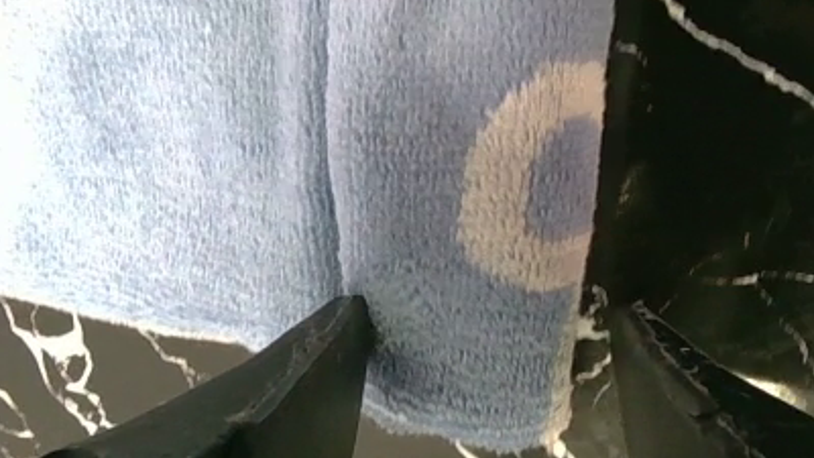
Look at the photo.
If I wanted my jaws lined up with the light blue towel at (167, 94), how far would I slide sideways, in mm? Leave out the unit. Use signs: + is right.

-62

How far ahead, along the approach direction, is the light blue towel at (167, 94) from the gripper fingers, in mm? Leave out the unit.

36

